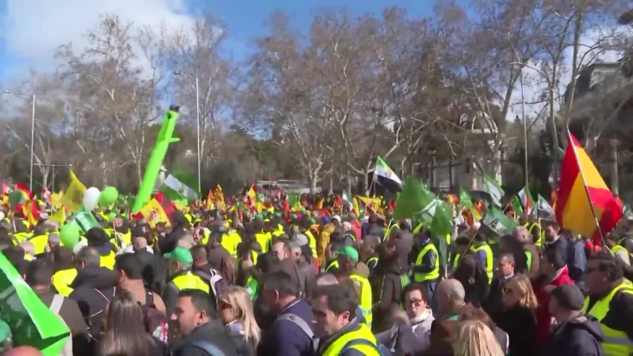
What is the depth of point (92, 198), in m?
9.844
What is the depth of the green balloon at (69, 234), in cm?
691.4
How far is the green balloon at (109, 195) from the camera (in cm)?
1022.7
